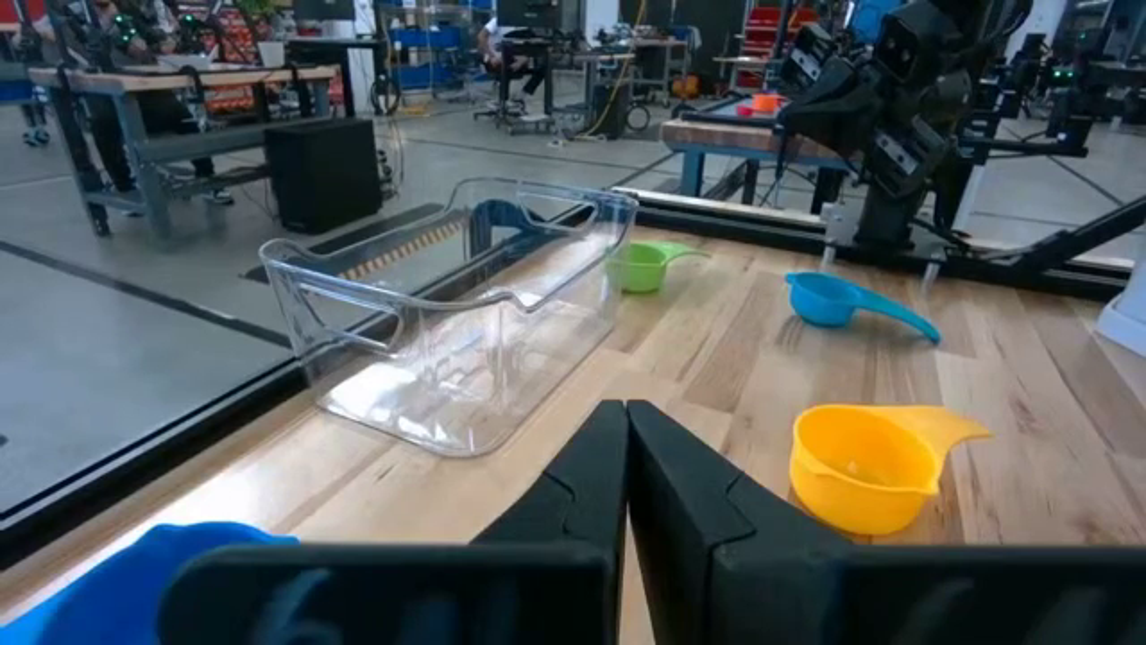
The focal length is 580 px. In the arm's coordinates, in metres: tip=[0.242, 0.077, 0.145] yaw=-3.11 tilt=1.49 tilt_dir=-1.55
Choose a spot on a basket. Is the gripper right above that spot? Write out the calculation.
Basket: pixel (448, 316)
Spot straight below the gripper: below the image
Offset right in the image ≈ -0.077 m
Offset up in the image ≈ 0.195 m
Image right, in the arm's axes = (cos(yaw), sin(yaw)) = (cos(-3.11), sin(-3.11)) = (-1.000, -0.032)
Image up, in the arm's axes = (-sin(yaw), cos(yaw)) = (0.032, -1.000)
Move = offset right · image right + offset up · image up = -0.077 · (-1.000, -0.032) + 0.195 · (0.032, -1.000) = (0.083, -0.193) m
Target = tip + move = (0.242, 0.077) + (0.083, -0.193) = (0.325, -0.116) m
Distance to move = √(0.083² + (-0.193)²) = 0.210 m
Lined up (within 0.02 m)? 0.210 ≥ 0.02, so no
